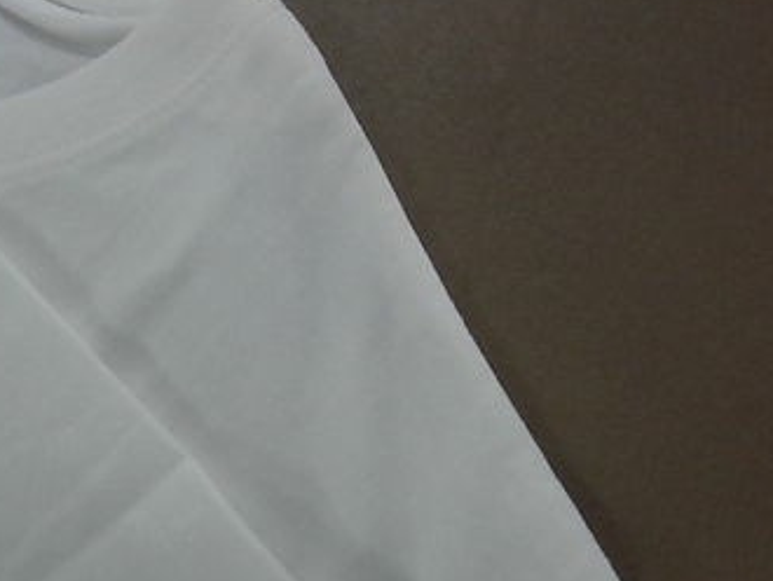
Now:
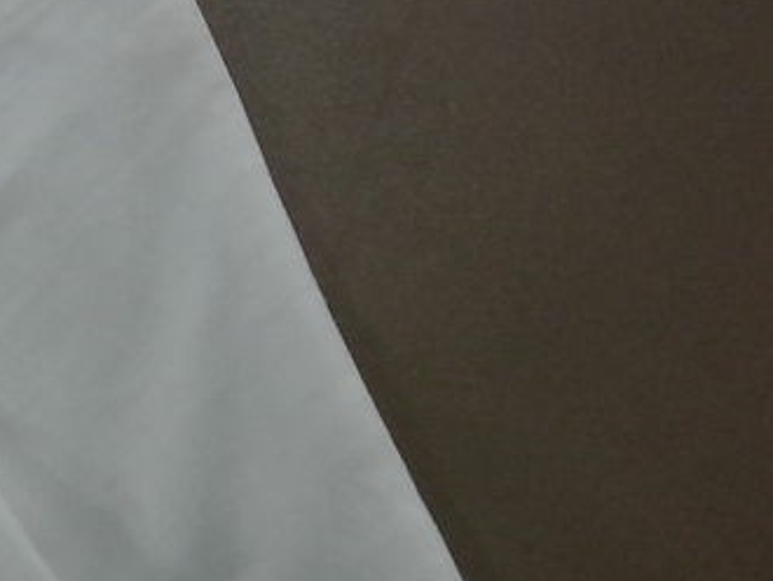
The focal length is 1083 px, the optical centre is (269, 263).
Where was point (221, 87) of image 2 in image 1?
[358, 145]
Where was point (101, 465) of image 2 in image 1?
[295, 464]
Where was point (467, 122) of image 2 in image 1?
[568, 158]
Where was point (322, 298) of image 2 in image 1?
[459, 317]
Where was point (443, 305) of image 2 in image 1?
[561, 316]
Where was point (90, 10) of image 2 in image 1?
[242, 87]
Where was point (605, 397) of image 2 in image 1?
[702, 383]
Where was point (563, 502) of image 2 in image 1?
[672, 472]
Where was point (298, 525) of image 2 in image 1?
[458, 503]
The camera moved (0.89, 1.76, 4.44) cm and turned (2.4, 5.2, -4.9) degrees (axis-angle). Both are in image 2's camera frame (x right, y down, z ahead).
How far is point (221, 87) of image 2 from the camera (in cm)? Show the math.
Match in image 1: (358, 145)
Lens distortion: small
With the camera's turn undone = (358, 145) rotated by (-2.4, -5.2, 4.9) degrees = (267, 195)
Disparity in y = 195 - 87 = 108 px
Pixels from centre = 195 - 263 = -68 px
Depth = (focal length × move down - pixels from centre × move ahead) / disparity = (1083 × 1.76 - (-68) × 4.44) / 108 = (1906.08 - (-301.92)) / 108 = 2208 / 108 = 20.4 cm
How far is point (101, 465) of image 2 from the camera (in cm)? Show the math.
Match in image 1: (295, 464)
Lens distortion: small
With the camera's turn undone = (295, 464) rotated by (-2.4, -5.2, 4.9) degrees = (177, 509)
Disparity in x = 177 - 101 = 76 px
Pixels from centre = 177 - 269 = -92 px
Depth = (focal length × move right - pixels from centre × move ahead) / disparity = (1083 × 0.89 - (-92) × 4.44) / 76 = (963.87 - (-408.48)) / 76 = 1372.35 / 76 = 18.1 cm
